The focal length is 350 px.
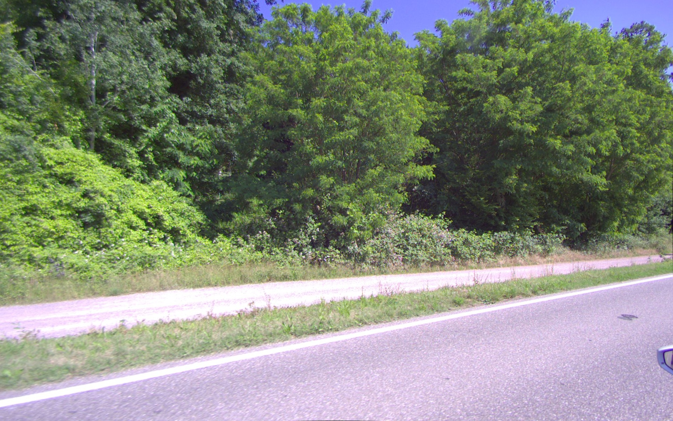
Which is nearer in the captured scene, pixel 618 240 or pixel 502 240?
pixel 502 240

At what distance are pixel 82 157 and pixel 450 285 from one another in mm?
11372

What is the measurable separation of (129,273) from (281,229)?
5441mm

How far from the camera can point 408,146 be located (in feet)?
46.6

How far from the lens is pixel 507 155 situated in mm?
16107

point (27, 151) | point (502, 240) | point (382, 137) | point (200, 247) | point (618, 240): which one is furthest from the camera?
point (618, 240)

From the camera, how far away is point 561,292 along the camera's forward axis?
676 centimetres

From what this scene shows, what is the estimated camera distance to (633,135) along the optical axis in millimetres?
19903

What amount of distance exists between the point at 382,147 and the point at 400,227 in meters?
3.10

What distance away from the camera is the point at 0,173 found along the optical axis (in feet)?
29.6

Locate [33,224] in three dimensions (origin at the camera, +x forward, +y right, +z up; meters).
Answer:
(9.17, -8.13, -0.28)

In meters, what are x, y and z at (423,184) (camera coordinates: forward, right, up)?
(16.85, 4.10, 1.35)

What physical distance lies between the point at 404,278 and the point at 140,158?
36.7ft

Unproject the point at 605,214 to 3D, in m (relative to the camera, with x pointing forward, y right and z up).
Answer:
(20.01, 15.46, -0.06)

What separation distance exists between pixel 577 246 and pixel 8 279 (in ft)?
77.4

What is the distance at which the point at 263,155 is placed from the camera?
1555 centimetres

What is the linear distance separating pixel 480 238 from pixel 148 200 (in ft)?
42.8

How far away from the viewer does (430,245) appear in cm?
1354

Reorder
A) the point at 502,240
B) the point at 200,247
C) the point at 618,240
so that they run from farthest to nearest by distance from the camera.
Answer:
the point at 618,240 → the point at 502,240 → the point at 200,247

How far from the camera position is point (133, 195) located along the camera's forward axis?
37.7ft

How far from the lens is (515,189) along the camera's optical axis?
15881 millimetres

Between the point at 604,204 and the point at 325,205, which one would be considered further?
the point at 604,204

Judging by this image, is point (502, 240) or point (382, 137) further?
point (502, 240)
